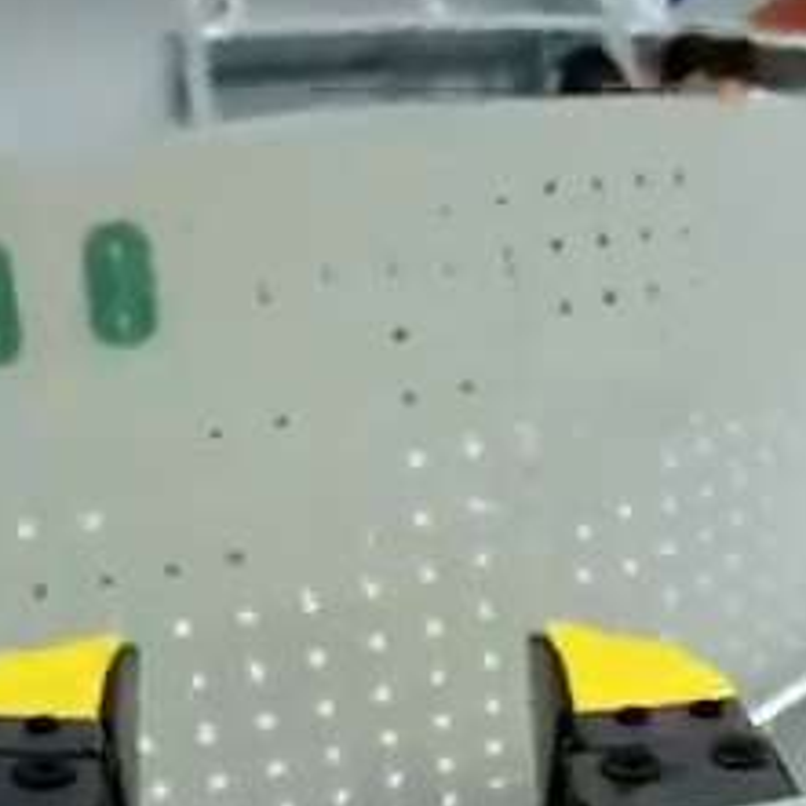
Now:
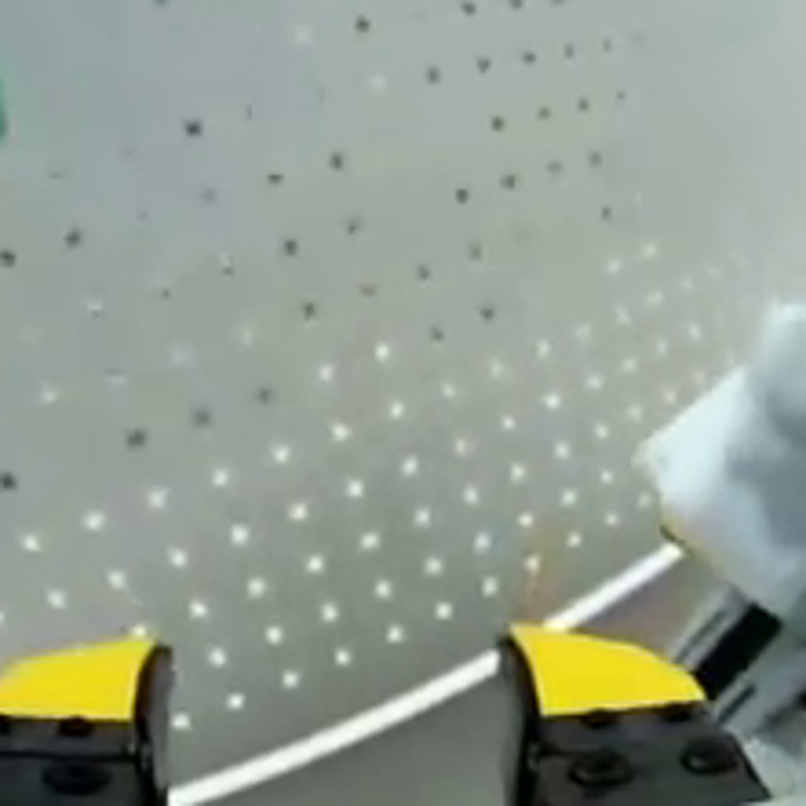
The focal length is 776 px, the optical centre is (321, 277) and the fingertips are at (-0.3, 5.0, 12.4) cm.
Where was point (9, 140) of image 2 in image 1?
[160, 336]
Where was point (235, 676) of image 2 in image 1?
[250, 803]
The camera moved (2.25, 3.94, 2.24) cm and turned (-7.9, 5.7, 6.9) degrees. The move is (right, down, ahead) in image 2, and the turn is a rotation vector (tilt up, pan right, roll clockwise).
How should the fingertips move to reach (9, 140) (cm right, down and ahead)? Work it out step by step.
Same point in image 1: (160, 336)
Lens distortion: too large to triangulate
Depth ≈ 25.4 cm
Right of the camera ≈ -11.0 cm
Down from the camera ≈ -4.8 cm
Offset = (right, down, depth) - fingertips = (-11.0, -4.8, 25.4) - (-0.3, 5.0, 12.4) = (-10.7, -9.8, 13.0) cm
Is that point where the fingertips would close? no
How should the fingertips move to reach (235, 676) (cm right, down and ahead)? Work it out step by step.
Same point in image 1: (250, 803)
Lens distortion: too large to triangulate
Depth ≈ 29.9 cm
Right of the camera ≈ -3.7 cm
Down from the camera ≈ 17.0 cm
Offset = (right, down, depth) - fingertips = (-3.7, 17.0, 29.9) - (-0.3, 5.0, 12.4) = (-3.4, 12.0, 17.5) cm
Is that point where the fingertips would close? no
